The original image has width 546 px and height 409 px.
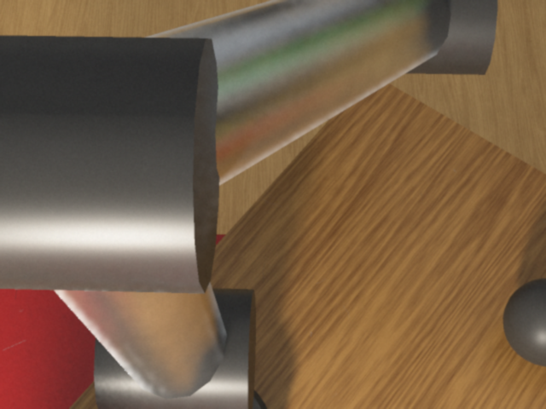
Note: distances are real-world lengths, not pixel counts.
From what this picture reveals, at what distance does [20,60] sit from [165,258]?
57mm

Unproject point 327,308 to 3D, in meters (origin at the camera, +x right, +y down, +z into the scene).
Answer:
(0.037, 0.071, 0.657)

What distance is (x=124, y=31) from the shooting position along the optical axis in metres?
1.664

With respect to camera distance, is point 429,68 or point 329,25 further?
point 429,68

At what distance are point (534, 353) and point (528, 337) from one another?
1.1 cm

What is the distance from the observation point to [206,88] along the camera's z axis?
234 mm

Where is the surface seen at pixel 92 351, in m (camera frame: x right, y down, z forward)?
(-0.121, 0.099, 0.646)

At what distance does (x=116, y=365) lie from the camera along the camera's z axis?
0.435m

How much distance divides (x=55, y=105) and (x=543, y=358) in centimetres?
45.9

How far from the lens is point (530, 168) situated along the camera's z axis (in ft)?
2.331

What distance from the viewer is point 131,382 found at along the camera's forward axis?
0.436m

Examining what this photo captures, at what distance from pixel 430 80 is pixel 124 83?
1422mm

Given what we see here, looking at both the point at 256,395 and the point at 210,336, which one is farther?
the point at 256,395

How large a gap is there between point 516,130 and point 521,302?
0.983 meters

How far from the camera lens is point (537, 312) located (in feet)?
1.952

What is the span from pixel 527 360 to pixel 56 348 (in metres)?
0.310

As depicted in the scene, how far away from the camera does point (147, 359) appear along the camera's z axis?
1.168 feet

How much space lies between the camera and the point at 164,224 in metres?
0.215

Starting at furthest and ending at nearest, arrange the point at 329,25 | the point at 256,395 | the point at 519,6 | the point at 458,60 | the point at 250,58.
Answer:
the point at 519,6 → the point at 256,395 → the point at 458,60 → the point at 329,25 → the point at 250,58

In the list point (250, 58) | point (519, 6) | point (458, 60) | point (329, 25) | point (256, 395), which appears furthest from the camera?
point (519, 6)

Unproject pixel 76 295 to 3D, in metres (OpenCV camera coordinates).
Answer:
(-0.056, 0.026, 0.274)

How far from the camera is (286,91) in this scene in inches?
11.75
